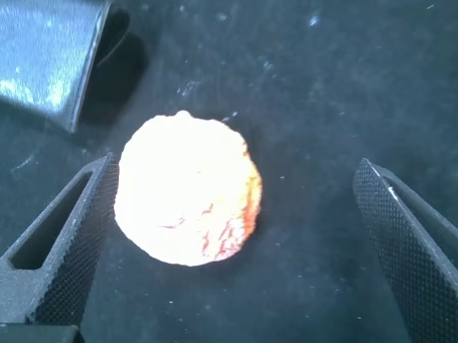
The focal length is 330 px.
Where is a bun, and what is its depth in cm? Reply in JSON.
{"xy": [188, 191], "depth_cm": 14.1}
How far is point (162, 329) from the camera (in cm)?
19.6
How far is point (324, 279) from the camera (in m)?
0.19
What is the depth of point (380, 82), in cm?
18.1
